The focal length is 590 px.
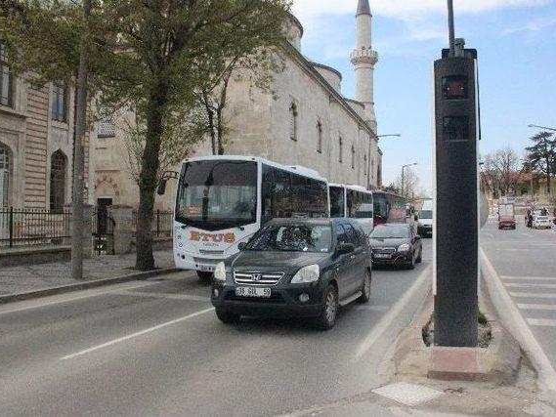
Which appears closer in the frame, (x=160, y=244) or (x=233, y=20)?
(x=233, y=20)

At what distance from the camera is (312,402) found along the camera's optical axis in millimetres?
5360

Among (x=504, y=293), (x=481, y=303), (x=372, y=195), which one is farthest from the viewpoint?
(x=372, y=195)

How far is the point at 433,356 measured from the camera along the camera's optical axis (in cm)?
632

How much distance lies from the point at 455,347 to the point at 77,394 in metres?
4.09

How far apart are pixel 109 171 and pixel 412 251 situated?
26492 millimetres

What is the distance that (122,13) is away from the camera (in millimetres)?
15091

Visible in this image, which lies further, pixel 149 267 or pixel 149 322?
pixel 149 267

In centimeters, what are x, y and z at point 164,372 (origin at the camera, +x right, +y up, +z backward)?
(-122, -177, -632)

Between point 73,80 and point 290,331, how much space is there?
11.0 metres

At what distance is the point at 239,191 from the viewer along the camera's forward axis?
49.4ft

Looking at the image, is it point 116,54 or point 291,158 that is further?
point 291,158

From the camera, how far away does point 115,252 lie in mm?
21657

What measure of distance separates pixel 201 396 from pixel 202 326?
3.53 m

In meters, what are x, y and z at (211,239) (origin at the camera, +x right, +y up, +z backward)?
(-1.67, -0.78, -14.67)

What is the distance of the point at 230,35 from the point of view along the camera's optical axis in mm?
16637

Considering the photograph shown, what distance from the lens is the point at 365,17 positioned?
75029 mm

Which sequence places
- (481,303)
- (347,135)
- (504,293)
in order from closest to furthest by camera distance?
1. (481,303)
2. (504,293)
3. (347,135)

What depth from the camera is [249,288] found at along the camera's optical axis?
834 cm

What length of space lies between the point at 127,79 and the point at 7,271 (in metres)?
6.04

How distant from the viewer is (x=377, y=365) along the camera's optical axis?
671cm

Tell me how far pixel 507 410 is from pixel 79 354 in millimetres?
4892

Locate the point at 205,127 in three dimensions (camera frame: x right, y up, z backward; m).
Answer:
(-2.95, 3.31, -23.88)
